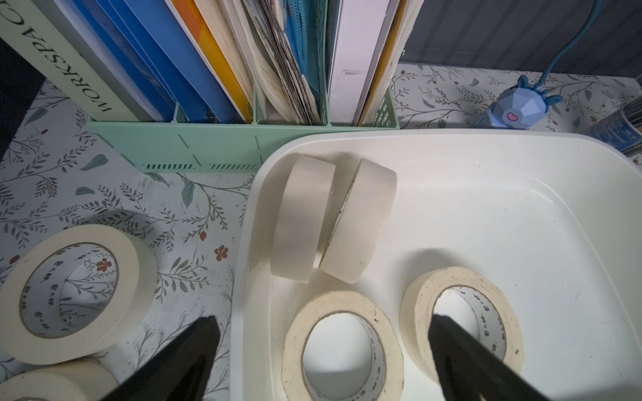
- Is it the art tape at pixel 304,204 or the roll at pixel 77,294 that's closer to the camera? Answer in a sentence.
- The art tape is closest.
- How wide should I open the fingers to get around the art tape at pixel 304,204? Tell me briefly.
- Looks like 1.5 inches.
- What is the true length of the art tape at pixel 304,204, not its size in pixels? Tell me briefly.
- Maybe 3.9 inches.
